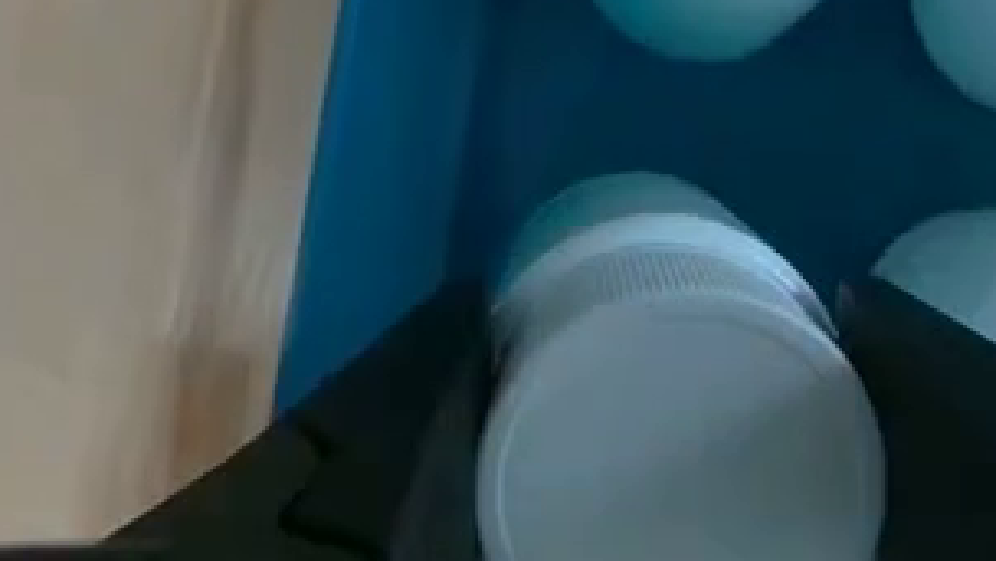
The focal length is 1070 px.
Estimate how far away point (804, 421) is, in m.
0.089
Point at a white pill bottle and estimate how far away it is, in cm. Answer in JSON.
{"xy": [673, 457], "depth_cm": 8.9}
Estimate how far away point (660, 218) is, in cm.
10.9
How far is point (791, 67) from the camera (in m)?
0.176
